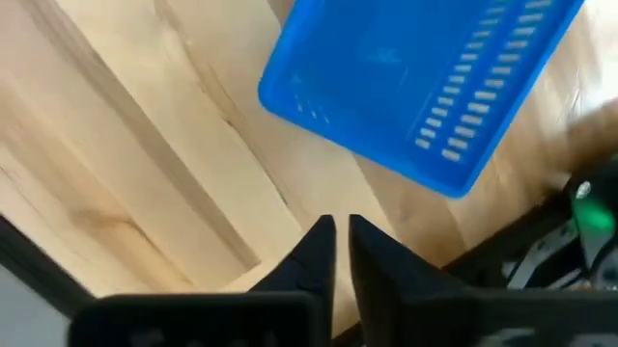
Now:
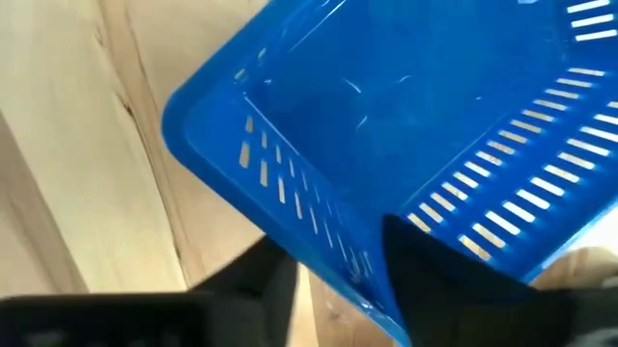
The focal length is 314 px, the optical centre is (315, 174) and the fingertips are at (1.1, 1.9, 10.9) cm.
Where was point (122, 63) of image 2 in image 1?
[217, 98]
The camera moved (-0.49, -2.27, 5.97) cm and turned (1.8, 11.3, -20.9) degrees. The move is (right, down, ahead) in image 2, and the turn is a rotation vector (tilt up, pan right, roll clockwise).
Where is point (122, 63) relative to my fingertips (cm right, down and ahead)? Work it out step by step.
In image 1: (217, 98)
Lens distortion: small
Corrected for the turn = (217, 98) rotated by (-1.8, -11.3, 20.9) degrees = (182, 59)
Parallax in x = 182 - 122 = 60 px
Pixels from centre = 182 - 315 = -133 px
Depth = (focal length × move right - pixels from centre × move ahead) / parallax = (314 × (-0.49) - (-133) × 5.97) / 60 = (-153.86 - (-794.01)) / 60 = 640.15 / 60 = 10.7 cm
Right of the camera ≈ -6.7 cm
Down from the camera ≈ -3.9 cm
From the fingertips = (right, down, depth) - fingertips = (-6.7, -3.9, 10.7) - (1.1, 1.9, 10.9) = (-7.8, -5.8, -0.2) cm
If I closed now, would that point be between the fingertips? no
